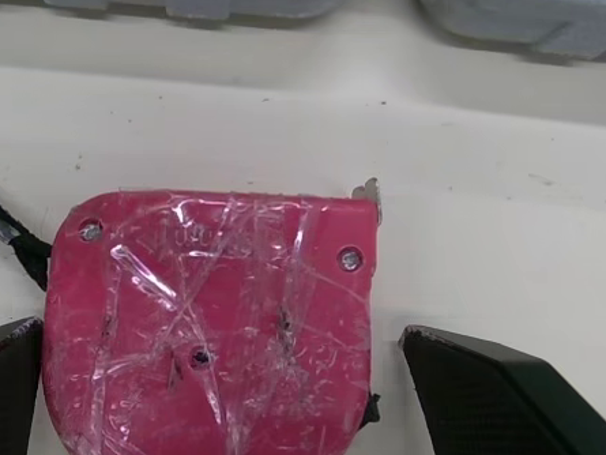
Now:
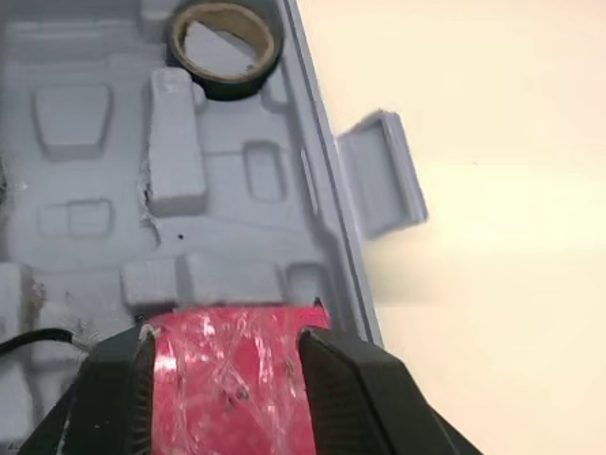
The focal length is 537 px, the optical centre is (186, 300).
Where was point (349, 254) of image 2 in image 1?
out of view
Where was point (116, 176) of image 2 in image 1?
out of view
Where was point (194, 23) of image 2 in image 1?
out of view
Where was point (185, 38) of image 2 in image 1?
out of view
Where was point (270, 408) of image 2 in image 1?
moved
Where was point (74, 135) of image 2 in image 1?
out of view
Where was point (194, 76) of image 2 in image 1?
out of view
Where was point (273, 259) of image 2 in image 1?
out of view
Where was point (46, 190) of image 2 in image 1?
out of view
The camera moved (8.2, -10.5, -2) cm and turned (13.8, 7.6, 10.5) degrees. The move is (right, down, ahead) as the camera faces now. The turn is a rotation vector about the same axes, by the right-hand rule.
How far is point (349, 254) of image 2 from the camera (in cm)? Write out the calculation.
Same point in image 1: out of view, so can't triangulate
Depth by eye ≈ 16.4 cm
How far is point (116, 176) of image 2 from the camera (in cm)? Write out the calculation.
Same point in image 1: out of view, so can't triangulate
Depth by eye ≈ 18.6 cm
